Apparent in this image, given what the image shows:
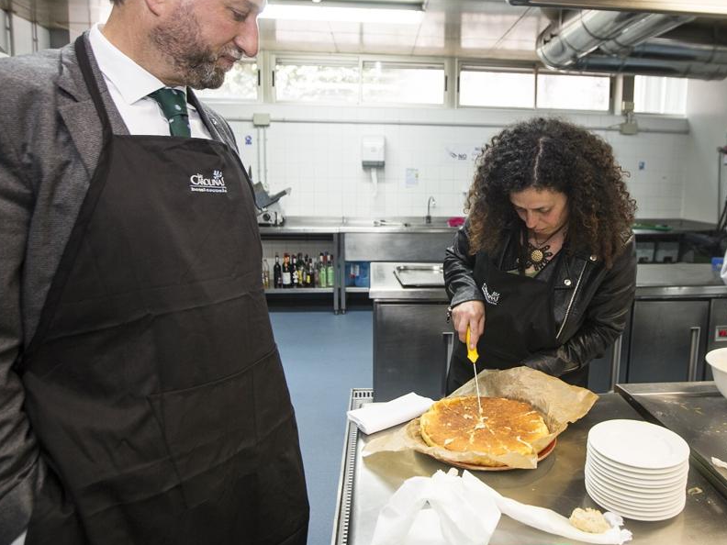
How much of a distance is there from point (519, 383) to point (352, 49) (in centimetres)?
539

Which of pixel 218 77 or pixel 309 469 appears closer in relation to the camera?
pixel 218 77

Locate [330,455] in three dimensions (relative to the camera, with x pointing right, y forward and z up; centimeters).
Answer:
(-15, 305, -97)

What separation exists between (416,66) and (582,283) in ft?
17.4

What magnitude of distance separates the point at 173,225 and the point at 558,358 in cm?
112

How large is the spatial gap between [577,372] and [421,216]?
4.74m

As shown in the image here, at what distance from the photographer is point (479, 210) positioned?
178cm

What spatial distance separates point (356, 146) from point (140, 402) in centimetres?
547

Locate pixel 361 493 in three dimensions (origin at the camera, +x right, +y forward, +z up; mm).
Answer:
(5, 1057, -409)

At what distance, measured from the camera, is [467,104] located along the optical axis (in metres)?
6.39

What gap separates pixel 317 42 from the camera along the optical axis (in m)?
5.75

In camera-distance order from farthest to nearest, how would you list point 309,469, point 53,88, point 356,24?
point 356,24 > point 309,469 > point 53,88

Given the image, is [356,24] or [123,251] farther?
[356,24]

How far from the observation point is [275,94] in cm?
639

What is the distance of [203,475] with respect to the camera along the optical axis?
107cm

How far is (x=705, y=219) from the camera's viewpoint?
223 inches

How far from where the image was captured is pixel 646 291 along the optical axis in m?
3.05

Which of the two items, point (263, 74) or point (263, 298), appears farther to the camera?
point (263, 74)

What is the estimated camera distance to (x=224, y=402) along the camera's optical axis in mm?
1088

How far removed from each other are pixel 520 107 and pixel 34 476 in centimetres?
624

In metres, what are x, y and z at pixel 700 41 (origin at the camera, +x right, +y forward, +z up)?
(2.80, 4.07, 1.92)

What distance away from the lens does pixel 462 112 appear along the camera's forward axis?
610cm

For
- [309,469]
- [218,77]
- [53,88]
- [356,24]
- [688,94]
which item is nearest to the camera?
[53,88]
